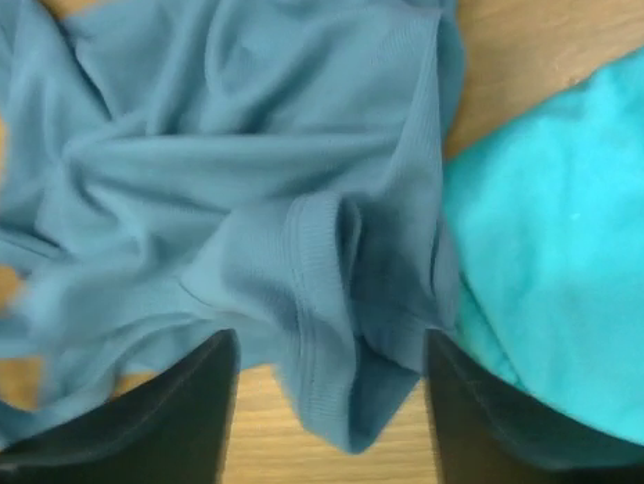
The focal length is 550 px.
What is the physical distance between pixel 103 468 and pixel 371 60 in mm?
170

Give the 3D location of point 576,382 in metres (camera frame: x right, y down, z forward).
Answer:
(0.101, 0.056, 0.208)

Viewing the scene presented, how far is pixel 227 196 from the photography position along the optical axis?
252 mm

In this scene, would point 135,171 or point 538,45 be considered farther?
point 135,171

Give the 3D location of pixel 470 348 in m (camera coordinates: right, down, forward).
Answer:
(0.062, 0.044, 0.221)

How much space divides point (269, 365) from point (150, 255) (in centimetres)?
8.5

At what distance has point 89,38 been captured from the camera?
0.994ft

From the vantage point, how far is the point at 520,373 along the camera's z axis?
0.704ft

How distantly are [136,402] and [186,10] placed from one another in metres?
0.22

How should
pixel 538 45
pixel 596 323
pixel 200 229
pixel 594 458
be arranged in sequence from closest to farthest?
pixel 594 458, pixel 596 323, pixel 538 45, pixel 200 229

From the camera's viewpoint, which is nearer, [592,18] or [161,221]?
[592,18]

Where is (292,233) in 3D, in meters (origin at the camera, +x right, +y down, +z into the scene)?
(-0.010, -0.003, 0.200)

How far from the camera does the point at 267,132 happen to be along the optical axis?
0.788 feet

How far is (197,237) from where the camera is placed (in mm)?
262

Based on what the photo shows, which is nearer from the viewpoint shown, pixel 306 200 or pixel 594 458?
pixel 594 458

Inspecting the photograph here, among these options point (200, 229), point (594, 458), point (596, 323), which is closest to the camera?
point (594, 458)

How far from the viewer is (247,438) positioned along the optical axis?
30.4cm

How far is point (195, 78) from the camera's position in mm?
260

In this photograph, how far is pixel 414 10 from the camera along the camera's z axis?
0.637ft

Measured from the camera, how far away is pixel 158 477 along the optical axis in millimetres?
88

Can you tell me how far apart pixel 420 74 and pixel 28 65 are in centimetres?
22.6

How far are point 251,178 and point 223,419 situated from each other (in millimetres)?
131

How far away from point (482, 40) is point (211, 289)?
15.5 cm
